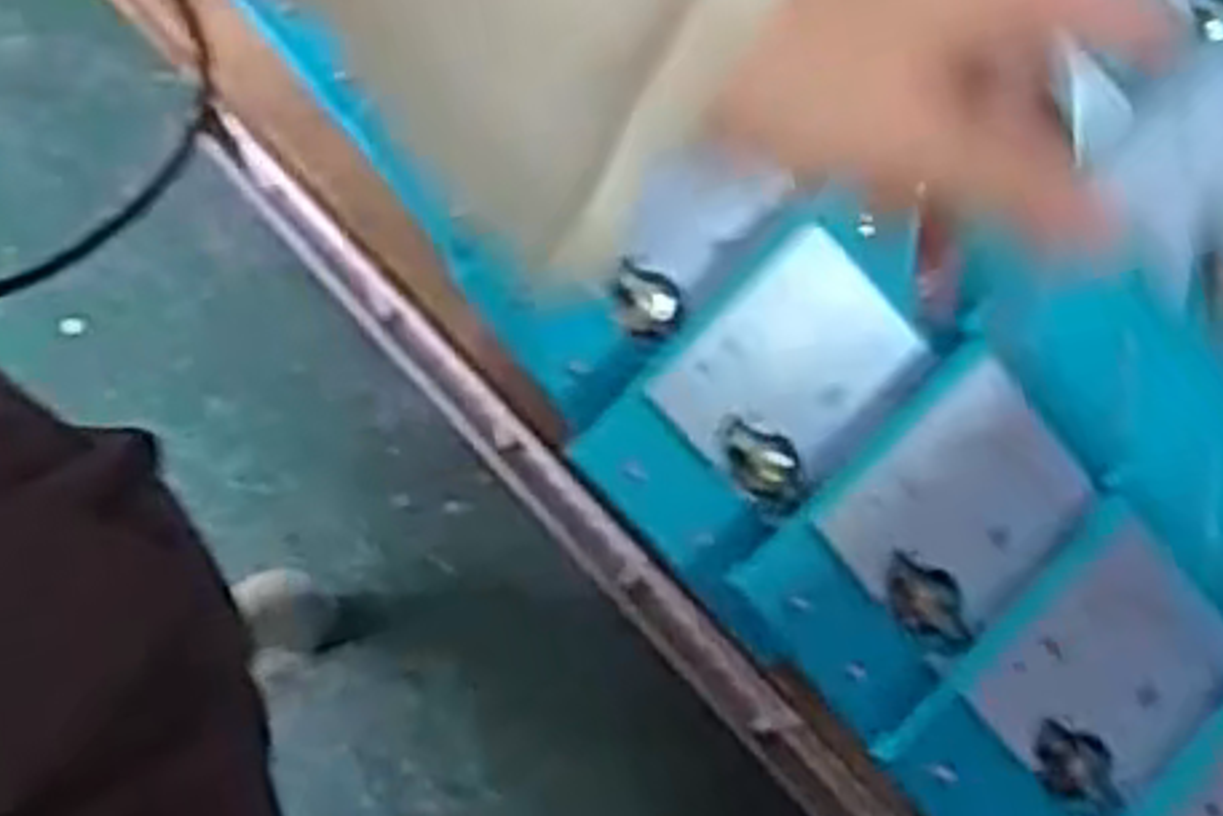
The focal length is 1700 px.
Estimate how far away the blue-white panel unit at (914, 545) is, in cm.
53.8
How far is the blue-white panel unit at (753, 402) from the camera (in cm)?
54.1
